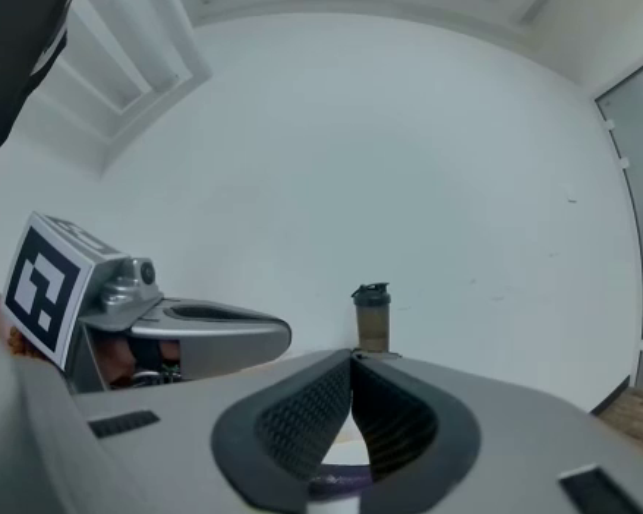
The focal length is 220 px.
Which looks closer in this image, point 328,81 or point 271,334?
point 271,334

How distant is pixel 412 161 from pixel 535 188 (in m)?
0.662

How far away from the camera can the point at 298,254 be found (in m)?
0.724

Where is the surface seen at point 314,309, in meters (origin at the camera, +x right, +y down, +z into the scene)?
(-0.025, 0.172, 0.715)

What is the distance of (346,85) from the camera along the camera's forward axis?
75.4 centimetres

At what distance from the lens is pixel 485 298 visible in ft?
2.296

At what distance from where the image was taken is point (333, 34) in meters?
0.778

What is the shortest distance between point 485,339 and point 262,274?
859 mm

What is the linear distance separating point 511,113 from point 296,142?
111.2 centimetres

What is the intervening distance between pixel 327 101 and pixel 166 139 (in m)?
0.683

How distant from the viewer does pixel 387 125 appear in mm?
740

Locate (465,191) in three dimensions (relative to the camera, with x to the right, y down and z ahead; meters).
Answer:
(0.555, -0.254, 0.723)

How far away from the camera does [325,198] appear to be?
729 mm

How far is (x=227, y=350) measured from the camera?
134 mm

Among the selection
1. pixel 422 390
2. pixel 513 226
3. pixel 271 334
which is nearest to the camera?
pixel 422 390

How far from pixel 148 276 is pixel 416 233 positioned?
73.8cm

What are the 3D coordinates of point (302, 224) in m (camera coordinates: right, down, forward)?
(-0.064, -0.106, 0.727)

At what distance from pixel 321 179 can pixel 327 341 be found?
1.801 ft

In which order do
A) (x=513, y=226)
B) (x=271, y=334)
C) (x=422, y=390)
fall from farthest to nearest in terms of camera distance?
(x=513, y=226) → (x=271, y=334) → (x=422, y=390)

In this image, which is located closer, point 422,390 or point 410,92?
point 422,390

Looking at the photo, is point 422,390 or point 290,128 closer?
point 422,390

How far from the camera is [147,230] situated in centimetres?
74.8

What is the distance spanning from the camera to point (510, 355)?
682 mm
